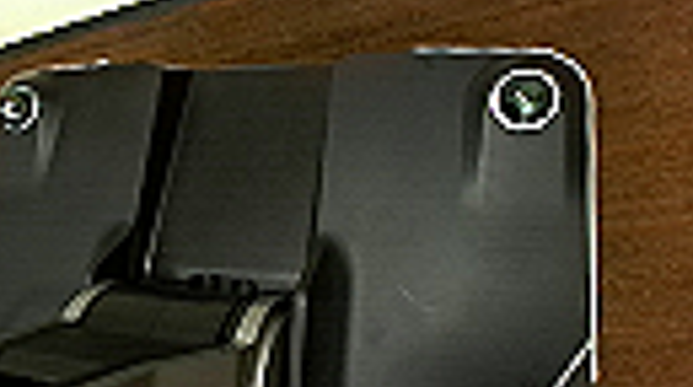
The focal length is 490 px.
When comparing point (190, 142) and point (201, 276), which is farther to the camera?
point (190, 142)

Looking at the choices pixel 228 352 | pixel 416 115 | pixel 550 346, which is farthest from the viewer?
pixel 416 115

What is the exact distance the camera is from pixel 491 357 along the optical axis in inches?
15.15

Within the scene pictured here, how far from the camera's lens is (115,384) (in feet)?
0.737

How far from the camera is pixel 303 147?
497 millimetres

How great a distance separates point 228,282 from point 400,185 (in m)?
0.191

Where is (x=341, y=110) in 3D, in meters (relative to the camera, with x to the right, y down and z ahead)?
(-0.005, -0.078, 0.457)

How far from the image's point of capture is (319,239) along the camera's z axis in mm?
426

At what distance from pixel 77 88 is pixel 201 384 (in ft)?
1.321

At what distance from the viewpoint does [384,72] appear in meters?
0.455

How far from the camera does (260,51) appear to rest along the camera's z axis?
75.3 cm

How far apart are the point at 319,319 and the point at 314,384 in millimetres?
51

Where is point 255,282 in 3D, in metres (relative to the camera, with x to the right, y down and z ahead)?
(-0.088, 0.085, 0.460)

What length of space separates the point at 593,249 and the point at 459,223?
10.4 cm

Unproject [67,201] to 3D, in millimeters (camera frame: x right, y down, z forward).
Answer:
(-297, 9, 506)

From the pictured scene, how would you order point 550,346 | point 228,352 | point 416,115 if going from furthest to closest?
point 416,115 → point 550,346 → point 228,352

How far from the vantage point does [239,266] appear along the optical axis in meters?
0.470

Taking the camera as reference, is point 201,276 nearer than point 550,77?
No

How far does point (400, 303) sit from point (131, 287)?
0.720 feet

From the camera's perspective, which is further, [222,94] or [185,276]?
[222,94]

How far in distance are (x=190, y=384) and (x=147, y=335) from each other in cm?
8.2

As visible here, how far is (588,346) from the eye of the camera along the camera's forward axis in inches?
14.72

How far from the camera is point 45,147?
0.529 m
